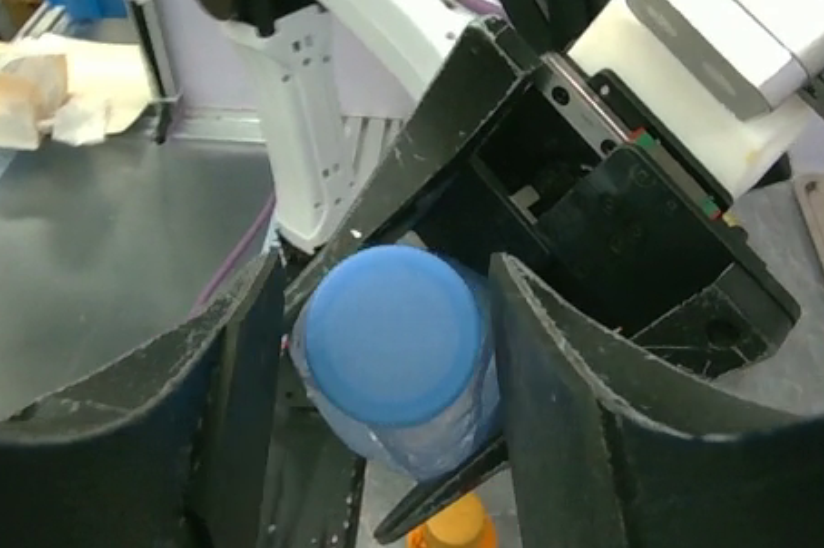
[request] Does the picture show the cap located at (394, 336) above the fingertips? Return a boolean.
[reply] False
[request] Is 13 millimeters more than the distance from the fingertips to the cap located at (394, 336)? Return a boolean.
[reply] False
